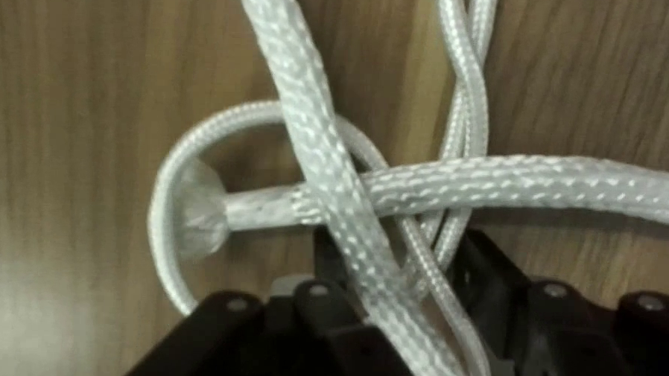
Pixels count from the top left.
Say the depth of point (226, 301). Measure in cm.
11.6

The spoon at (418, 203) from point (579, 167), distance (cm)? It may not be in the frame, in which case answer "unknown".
unknown

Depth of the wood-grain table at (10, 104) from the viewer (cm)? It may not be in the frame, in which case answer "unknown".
15.5

